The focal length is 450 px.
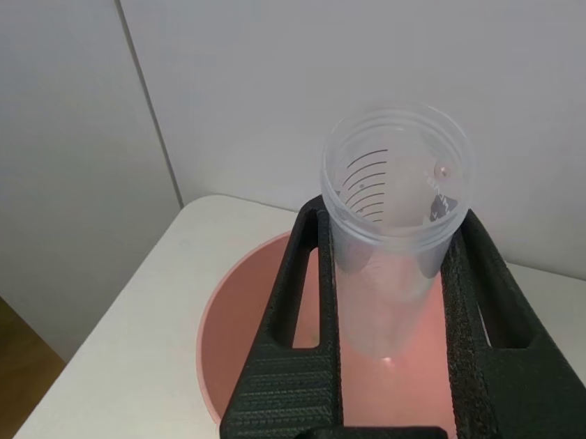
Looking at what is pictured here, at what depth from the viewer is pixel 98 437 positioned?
285 millimetres

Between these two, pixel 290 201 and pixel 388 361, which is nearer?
pixel 388 361

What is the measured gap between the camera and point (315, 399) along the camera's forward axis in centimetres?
7.1

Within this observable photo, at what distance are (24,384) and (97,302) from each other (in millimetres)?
616

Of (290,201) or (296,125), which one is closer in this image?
(296,125)

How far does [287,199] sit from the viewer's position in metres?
0.39

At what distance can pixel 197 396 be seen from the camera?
0.975 ft

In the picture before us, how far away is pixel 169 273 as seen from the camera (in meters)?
0.36

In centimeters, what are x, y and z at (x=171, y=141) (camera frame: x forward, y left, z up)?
(37.2, 9.5, 6.2)

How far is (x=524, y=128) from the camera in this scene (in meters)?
0.26

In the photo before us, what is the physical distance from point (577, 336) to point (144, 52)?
1.187 feet

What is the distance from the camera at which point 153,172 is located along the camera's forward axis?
1.342 ft

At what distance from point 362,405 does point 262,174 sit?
19.3 centimetres

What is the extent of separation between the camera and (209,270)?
365 millimetres

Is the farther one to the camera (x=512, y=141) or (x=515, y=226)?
(x=515, y=226)

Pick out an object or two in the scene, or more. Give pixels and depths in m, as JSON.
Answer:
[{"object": "pink bowl", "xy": [238, 326], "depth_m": 0.270}]

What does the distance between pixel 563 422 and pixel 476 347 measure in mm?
17

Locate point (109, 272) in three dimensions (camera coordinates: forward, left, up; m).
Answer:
(0.591, 0.227, -0.066)
